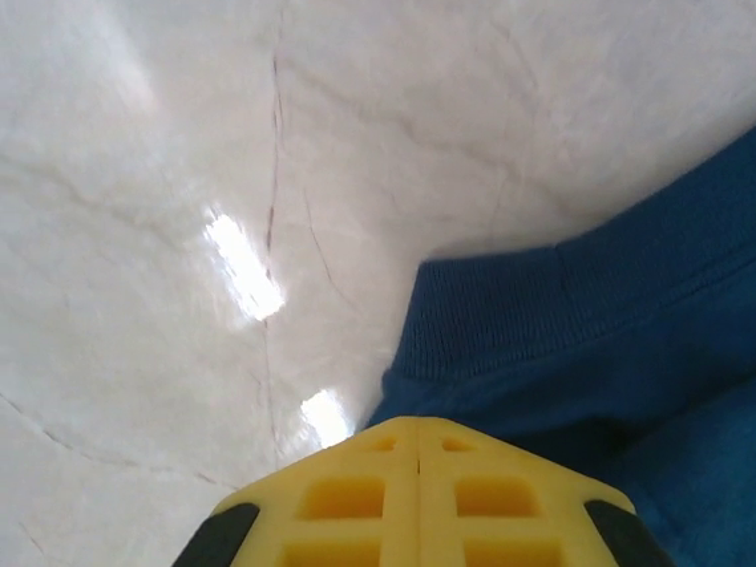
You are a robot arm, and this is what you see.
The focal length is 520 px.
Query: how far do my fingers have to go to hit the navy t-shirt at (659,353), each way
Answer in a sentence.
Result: The hand-frame displacement from the fingertips to the navy t-shirt at (659,353) is 5.1 centimeters right, 0.5 centimeters up and 2.0 centimeters forward.
